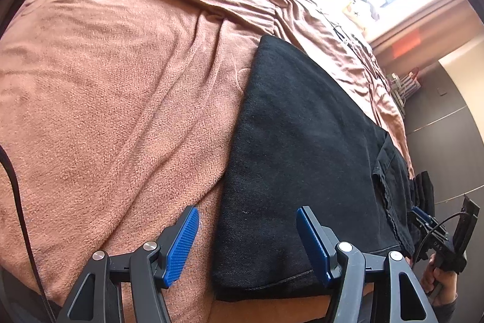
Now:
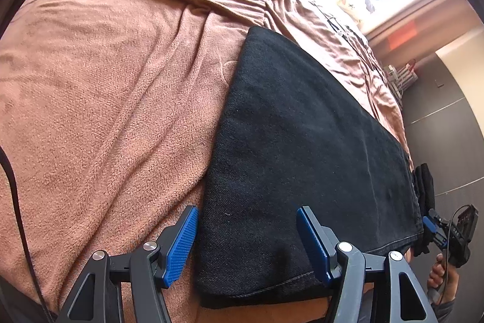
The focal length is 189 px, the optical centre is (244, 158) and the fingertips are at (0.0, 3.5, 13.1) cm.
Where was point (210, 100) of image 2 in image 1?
[226, 105]
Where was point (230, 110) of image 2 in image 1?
[246, 116]
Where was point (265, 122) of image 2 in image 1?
[277, 128]
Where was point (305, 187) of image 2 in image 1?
[312, 190]
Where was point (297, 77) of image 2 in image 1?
[305, 85]
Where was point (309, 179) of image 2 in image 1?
[316, 182]
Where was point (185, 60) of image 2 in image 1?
[203, 65]
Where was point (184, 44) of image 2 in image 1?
[201, 50]
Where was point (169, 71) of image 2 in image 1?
[188, 75]
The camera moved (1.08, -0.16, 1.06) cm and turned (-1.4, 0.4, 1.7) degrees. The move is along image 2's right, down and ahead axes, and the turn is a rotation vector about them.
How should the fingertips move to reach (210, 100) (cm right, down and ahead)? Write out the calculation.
Match in image 1: (226, 105)
Lens distortion: too large to triangulate
Depth by eye ≈ 15.6 cm
Right of the camera ≈ -3.0 cm
Down from the camera ≈ -5.0 cm
Offset = (right, down, depth) - fingertips = (-3.0, -5.0, 15.6) - (0.0, 3.5, 13.1) = (-3.0, -8.5, 2.5) cm
Would the fingertips close on that exact spot? no
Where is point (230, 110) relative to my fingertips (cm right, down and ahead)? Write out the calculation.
Match in image 1: (246, 116)
Lens distortion: too large to triangulate
Depth by eye ≈ 14.5 cm
Right of the camera = (x - centre x) · depth / focal length = (230 - 244) · 14.5 / 189 = -1.1 cm
Down from the camera = (y - centre y) · depth / focal length = (110 - 158) · 14.5 / 189 = -3.7 cm
Offset = (right, down, depth) - fingertips = (-1.1, -3.7, 14.5) - (0.0, 3.5, 13.1) = (-1.1, -7.2, 1.4) cm
Would the fingertips close on that exact spot? no
